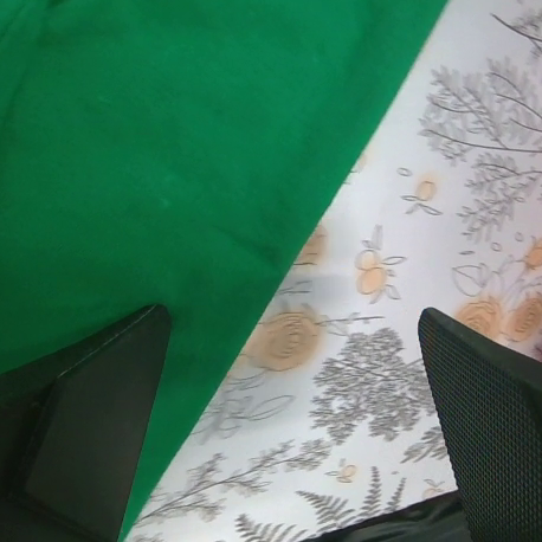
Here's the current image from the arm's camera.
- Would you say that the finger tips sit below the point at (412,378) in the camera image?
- no
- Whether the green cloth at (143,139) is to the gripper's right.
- no
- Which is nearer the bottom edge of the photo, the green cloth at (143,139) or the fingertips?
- the fingertips
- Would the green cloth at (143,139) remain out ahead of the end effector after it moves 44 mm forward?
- no
